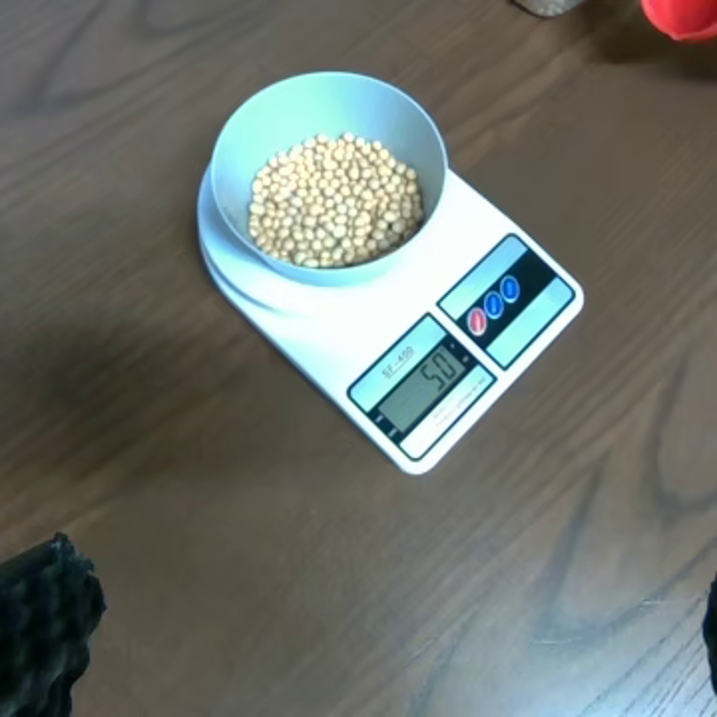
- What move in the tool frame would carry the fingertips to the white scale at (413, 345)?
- 0.3 cm right, 8.2 cm down and 26.0 cm forward.
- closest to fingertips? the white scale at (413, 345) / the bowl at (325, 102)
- The white scale.
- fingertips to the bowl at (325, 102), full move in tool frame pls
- 4.5 cm left, 4.2 cm up and 30.9 cm forward.
